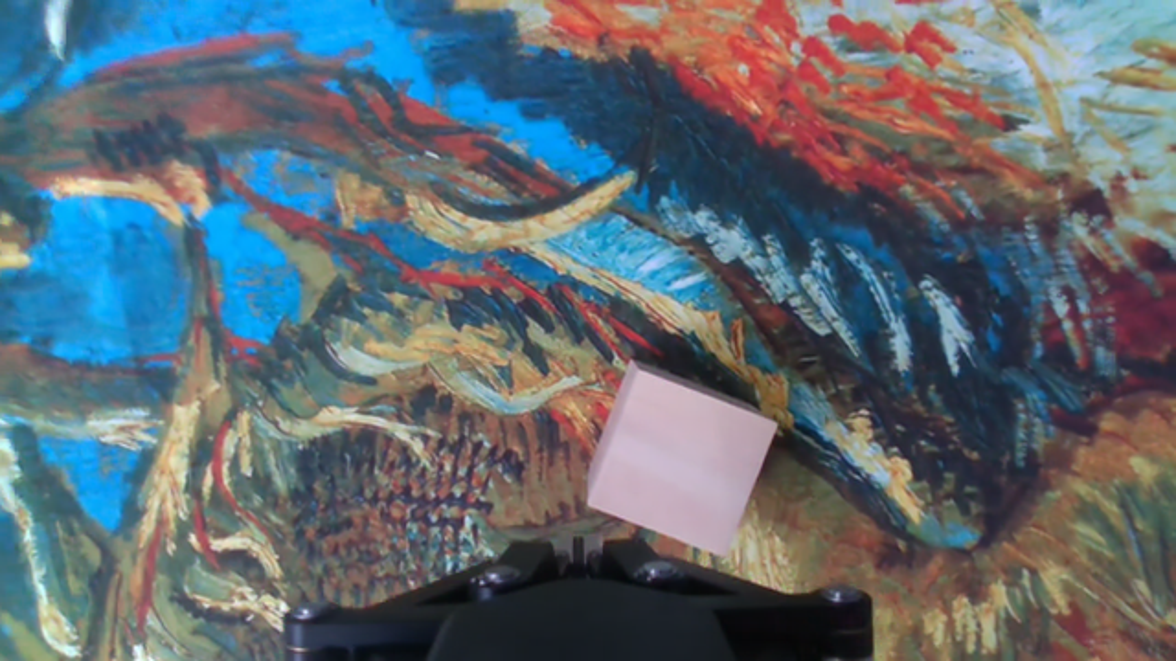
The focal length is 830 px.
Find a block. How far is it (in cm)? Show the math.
Location: (684, 443)
Endpoints: (651, 529), (705, 390)
Size in the image = √((705 − 651)² + (529 − 390)²) = 149 px
Real size ≈ 5.9 cm
Distance = focal length × real size ÷ size in the image = 830 × 5.9 ÷ 149 = 32.9 cm
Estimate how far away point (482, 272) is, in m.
0.38
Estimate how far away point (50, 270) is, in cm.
37.6
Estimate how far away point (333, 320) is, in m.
0.38
